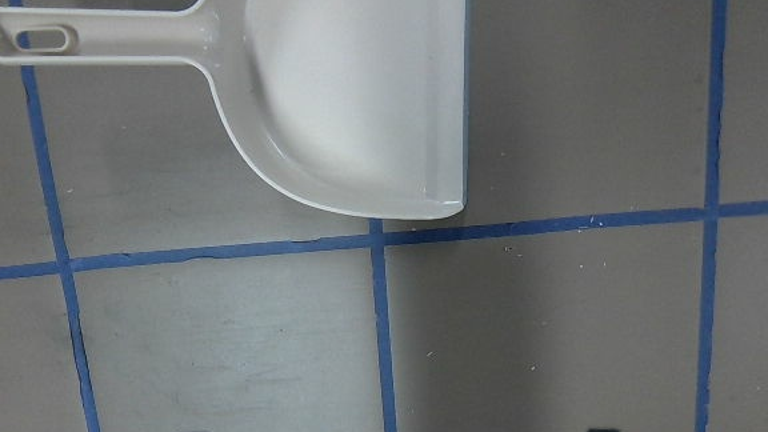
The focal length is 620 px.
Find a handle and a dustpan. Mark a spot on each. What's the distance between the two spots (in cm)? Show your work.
Handle: pixel (14, 34), depth ≈ 35.6 cm
Dustpan: pixel (334, 66), depth ≈ 42.7 cm
Difference in the image plane ≈ 18.1 cm
Depth difference = 42.7 - 35.6 = 7.1 cm
Total distance = √(difference in the image plane² + depth difference²) = √(18.1² + 7.1²) = 19.4 cm
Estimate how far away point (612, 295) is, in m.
0.459
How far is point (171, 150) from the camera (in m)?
0.450
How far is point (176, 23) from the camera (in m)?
0.368
